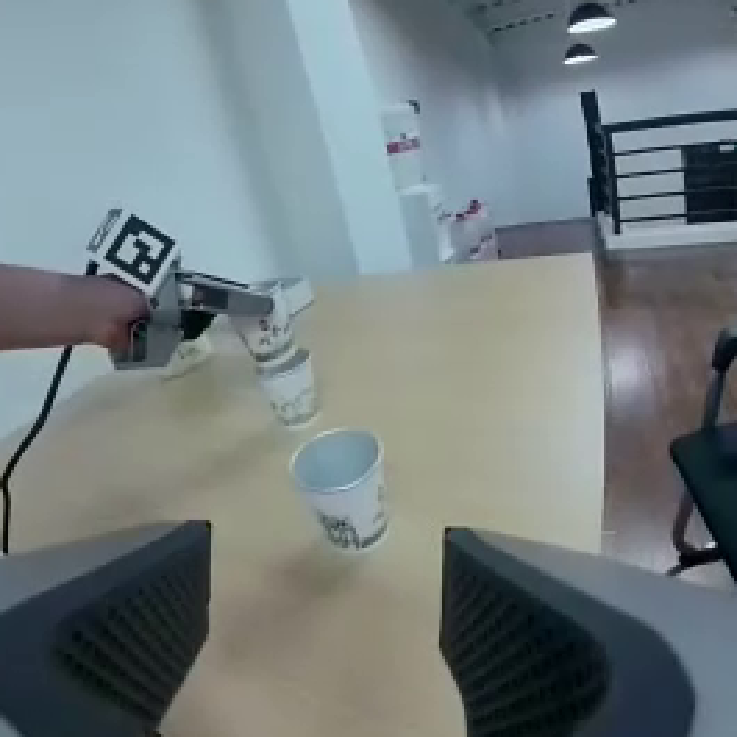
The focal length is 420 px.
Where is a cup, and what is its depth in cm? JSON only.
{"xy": [337, 471], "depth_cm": 35.0}
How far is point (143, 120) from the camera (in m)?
1.051
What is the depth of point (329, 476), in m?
0.350
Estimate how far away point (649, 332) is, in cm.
176.7
